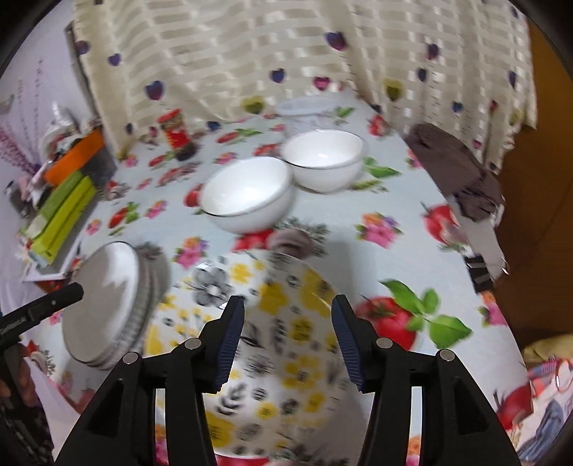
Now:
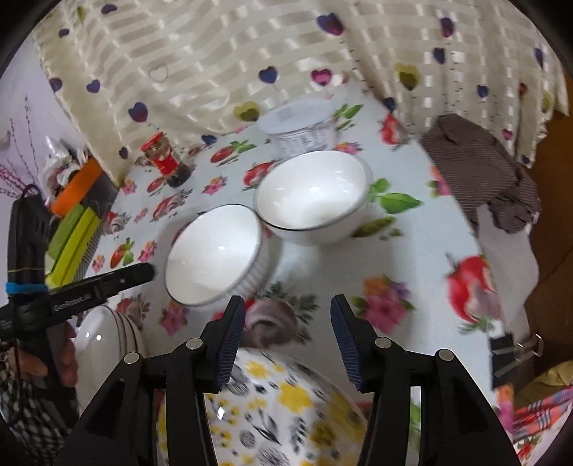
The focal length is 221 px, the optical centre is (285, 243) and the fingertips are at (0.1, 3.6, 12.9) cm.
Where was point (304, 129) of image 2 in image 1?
[314, 114]
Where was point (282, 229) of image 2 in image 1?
[306, 168]
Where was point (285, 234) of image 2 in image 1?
[304, 180]
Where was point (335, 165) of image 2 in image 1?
[338, 139]
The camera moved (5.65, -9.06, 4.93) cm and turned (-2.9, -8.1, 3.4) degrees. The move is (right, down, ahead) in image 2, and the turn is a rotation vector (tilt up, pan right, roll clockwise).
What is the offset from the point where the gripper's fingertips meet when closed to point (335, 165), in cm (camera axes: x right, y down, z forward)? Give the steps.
Same point in image 1: (338, 139)
Lens distortion: too large to triangulate
Depth: about 23.4 cm
Right of the camera: about 5.6 cm
Down from the camera: about -8.9 cm
Offset = (right, down, depth) - fingertips = (5.6, -8.9, 23.4) - (0.1, 3.6, 12.9) = (5.5, -12.5, 10.5) cm
Between the fingers? no
